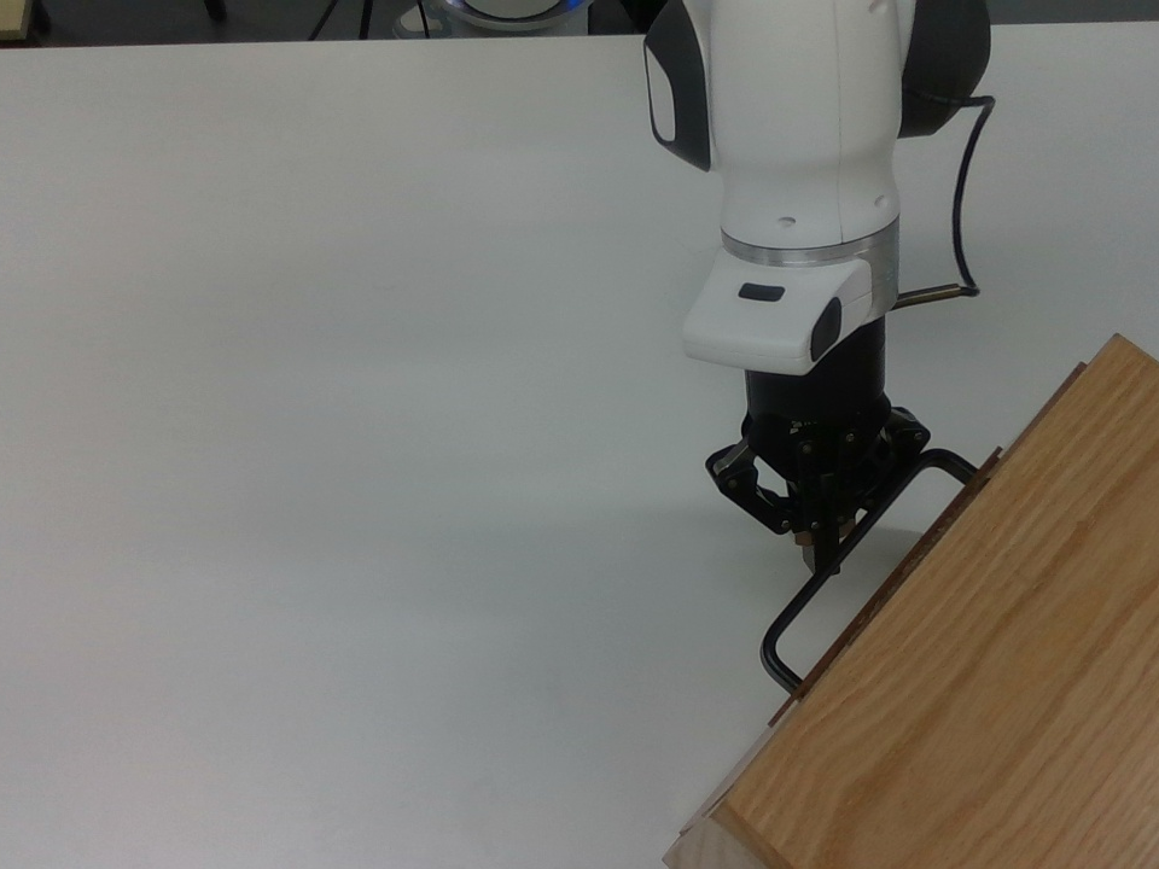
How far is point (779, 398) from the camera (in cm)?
56.2
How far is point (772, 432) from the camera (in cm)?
58.8
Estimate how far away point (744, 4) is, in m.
0.457
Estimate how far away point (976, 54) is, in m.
0.555
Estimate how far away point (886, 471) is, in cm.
61.8
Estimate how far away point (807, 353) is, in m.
0.489
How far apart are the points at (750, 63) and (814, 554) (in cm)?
30.1
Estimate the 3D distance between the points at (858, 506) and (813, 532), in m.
0.031
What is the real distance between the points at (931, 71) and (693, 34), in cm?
12.7
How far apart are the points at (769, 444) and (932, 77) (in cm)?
20.8
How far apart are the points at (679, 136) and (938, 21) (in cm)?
14.2
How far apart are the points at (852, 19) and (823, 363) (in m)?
0.166
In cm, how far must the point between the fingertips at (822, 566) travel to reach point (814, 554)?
2.0
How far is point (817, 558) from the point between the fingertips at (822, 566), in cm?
2.2
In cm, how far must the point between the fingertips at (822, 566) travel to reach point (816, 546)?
2.9
